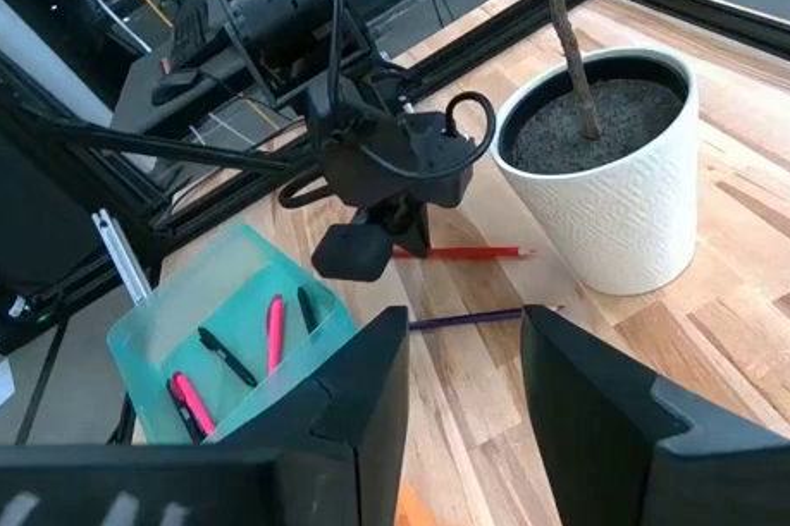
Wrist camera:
The along-axis distance from the fingertips to the plant pot seen at (613,172) works out to 8.2 inches.
Relative to the jaws, the side-to-side position of the plant pot seen at (613,172) is 3.9 inches right.
